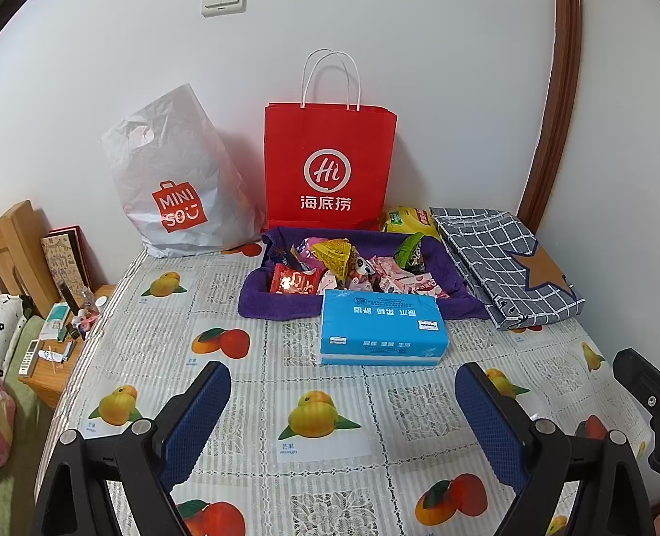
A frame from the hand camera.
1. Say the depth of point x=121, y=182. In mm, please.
426 mm.
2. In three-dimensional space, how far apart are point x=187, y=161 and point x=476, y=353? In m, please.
0.534 m.
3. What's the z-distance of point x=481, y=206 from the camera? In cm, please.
71.1 cm.
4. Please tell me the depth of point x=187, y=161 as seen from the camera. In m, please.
0.416 m.
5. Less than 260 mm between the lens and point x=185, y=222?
No.
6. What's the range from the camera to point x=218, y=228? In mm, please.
515 mm.
